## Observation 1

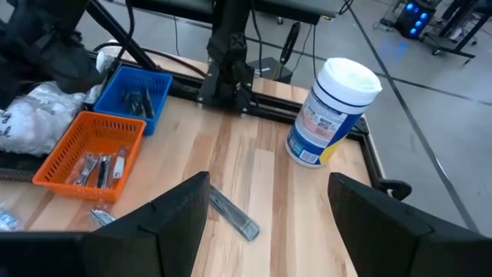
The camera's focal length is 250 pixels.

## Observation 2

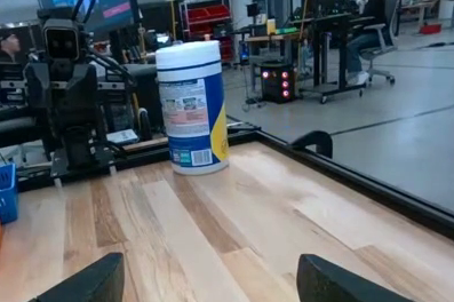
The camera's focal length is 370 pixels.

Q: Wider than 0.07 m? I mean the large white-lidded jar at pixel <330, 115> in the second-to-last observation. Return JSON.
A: {"value": true}
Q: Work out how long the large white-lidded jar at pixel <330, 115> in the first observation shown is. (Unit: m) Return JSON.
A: {"value_m": 0.223}
